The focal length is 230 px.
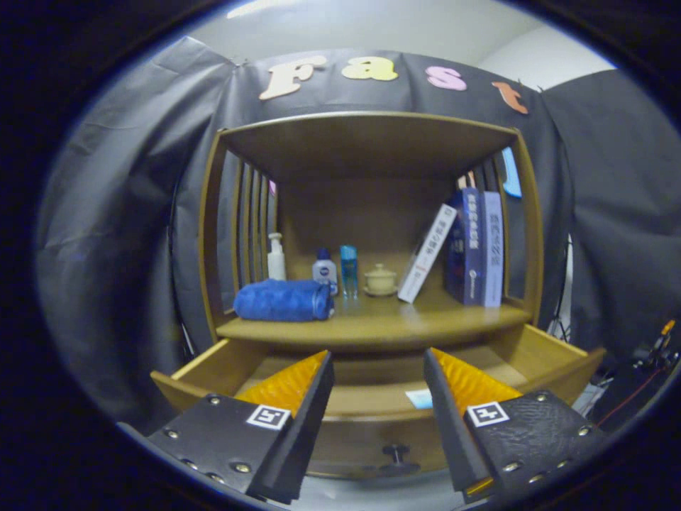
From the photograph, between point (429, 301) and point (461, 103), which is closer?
point (429, 301)

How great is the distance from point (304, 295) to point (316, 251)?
28.4 centimetres

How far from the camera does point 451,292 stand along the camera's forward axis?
1.622ft

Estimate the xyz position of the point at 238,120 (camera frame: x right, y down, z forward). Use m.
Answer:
(-0.405, -0.564, 0.654)

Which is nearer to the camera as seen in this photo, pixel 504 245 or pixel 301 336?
pixel 301 336

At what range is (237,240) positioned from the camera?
16.58 inches

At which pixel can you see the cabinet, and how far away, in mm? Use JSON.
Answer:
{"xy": [369, 234], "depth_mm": 638}

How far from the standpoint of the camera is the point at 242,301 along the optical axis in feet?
1.221

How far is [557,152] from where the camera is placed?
653 mm

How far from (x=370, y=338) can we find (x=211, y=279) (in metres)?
0.265

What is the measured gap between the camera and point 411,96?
68.8 cm

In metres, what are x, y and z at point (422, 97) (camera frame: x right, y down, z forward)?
(0.286, -0.745, 0.687)

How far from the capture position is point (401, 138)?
38.0cm

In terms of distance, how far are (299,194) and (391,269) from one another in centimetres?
36.6

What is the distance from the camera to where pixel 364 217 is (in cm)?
63.9

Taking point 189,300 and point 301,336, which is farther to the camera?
point 189,300

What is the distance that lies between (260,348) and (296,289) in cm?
18.8

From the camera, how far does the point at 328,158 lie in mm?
490

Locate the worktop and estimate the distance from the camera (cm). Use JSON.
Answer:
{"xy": [376, 323], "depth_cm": 35.3}

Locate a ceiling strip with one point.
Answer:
(262, 8)
